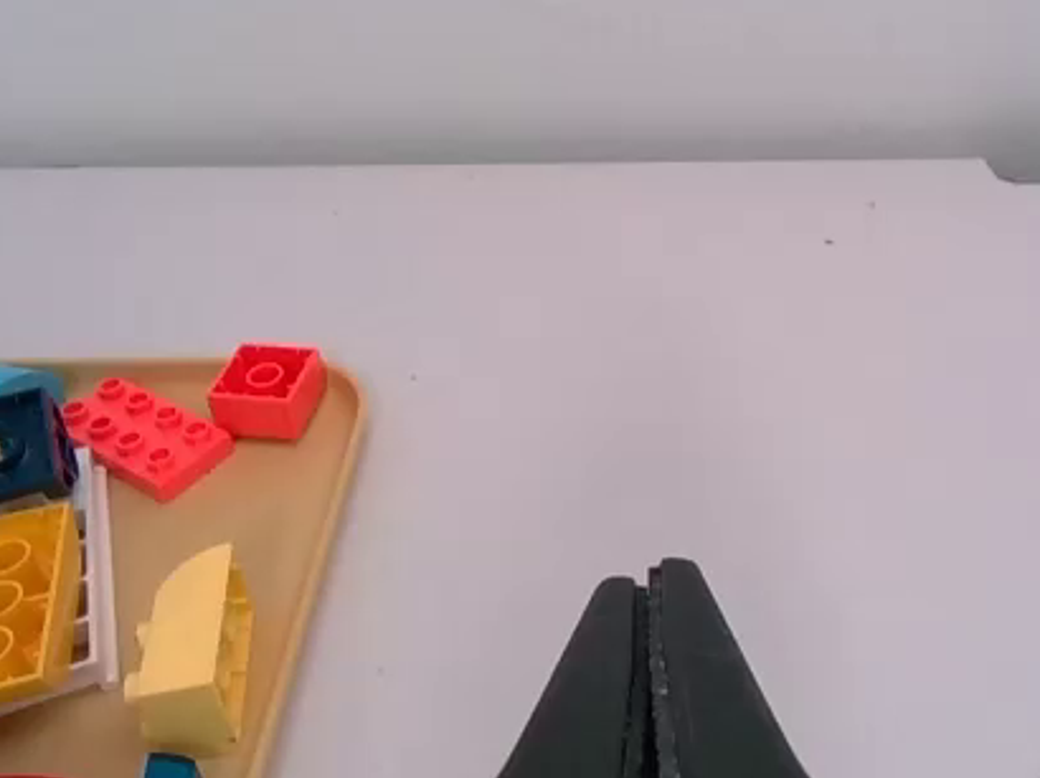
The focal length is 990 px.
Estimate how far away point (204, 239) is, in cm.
49.5
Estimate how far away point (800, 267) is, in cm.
47.7
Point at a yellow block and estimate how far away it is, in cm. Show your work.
Position in the image: (194, 660)
Endpoints: (181, 750), (197, 555)
Apparent size = sqrt((197 - 181)^2 + (750 - 555)^2) = 196 px
Physical size: about 5.2 cm
Depth = focal length * physical size / apparent size = 990 * 5.2 / 196 = 26.3 cm
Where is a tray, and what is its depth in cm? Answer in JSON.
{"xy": [295, 535], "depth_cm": 33.2}
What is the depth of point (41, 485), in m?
0.30
